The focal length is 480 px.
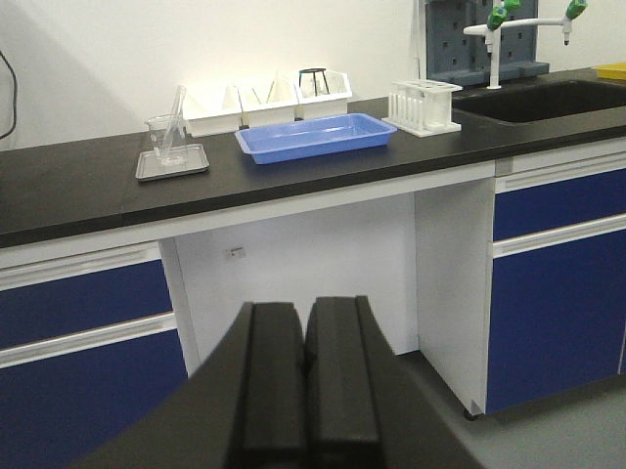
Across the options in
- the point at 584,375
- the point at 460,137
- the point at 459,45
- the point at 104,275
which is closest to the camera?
the point at 104,275

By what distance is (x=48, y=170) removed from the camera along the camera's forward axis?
1134mm

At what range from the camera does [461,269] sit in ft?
3.896

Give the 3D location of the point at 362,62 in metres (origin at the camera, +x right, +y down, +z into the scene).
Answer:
(0.195, -0.492, 1.585)

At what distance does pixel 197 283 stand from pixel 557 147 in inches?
35.67

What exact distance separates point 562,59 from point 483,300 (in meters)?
1.130

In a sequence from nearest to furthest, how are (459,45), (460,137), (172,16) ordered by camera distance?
1. (460,137)
2. (172,16)
3. (459,45)

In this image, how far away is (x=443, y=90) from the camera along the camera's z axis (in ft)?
3.478

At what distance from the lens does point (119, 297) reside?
34.43 inches

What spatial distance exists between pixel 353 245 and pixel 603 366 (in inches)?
27.69

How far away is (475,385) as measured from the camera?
1235 millimetres

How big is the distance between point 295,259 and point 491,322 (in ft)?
1.703

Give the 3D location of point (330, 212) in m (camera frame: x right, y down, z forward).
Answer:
(0.075, 0.000, 1.325)

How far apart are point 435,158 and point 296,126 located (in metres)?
0.412

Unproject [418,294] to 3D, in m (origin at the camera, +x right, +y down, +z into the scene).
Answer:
(0.350, 0.250, 1.471)

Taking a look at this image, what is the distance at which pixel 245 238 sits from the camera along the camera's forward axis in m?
1.282

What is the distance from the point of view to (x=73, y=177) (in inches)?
41.45

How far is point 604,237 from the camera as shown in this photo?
43.36 inches

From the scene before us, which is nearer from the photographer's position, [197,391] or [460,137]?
[197,391]

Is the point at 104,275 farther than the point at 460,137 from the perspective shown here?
No

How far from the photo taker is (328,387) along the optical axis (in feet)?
0.274

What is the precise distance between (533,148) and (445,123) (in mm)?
205

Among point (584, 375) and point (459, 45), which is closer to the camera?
point (584, 375)
